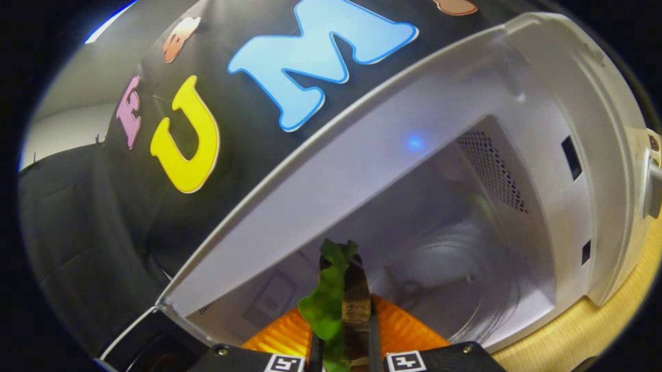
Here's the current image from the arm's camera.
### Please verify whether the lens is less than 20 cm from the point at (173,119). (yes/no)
No.

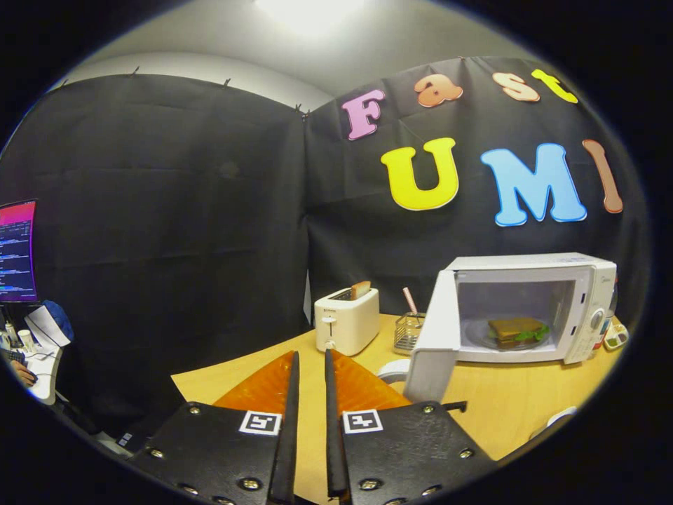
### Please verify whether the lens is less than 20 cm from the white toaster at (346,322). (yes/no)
No.

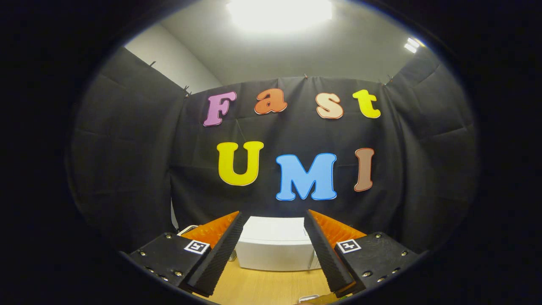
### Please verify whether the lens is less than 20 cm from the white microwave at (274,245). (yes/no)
No.

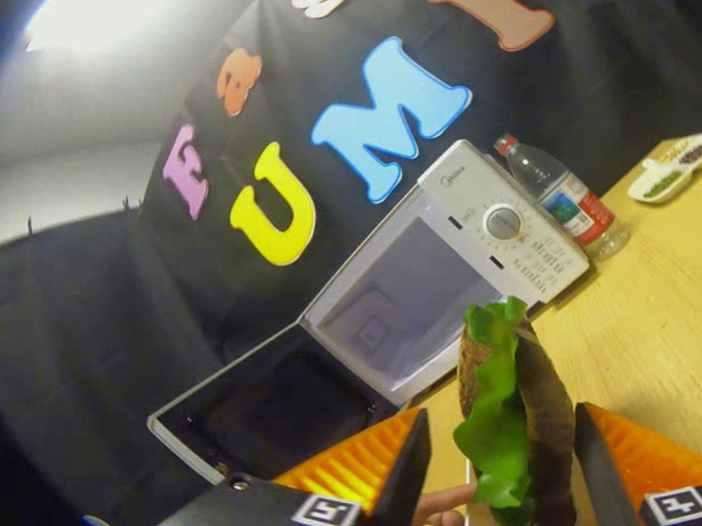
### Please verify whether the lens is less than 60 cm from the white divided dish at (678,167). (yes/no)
Yes.

